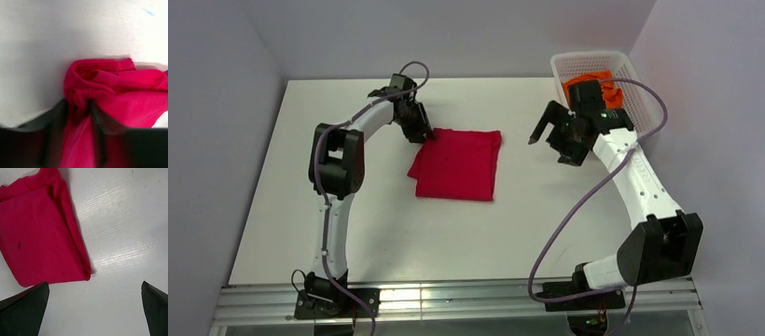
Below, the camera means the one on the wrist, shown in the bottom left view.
Question: The gripper must shift which way to line up with the red shirt at (x=35, y=238), left or right?
Answer: left

Question: How far forward, along the gripper's axis, is the red shirt at (x=35, y=238) from the tips of the jaws?
Answer: 18.3 cm

